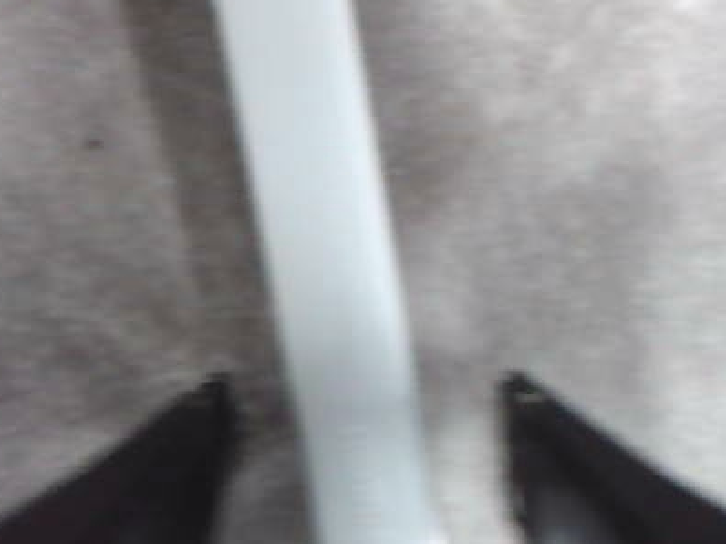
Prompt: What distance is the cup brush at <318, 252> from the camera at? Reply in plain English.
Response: Estimated at 12.1 cm.

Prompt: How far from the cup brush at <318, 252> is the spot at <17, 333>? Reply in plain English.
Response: They're about 5.2 cm apart.

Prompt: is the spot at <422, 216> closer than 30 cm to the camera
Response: yes

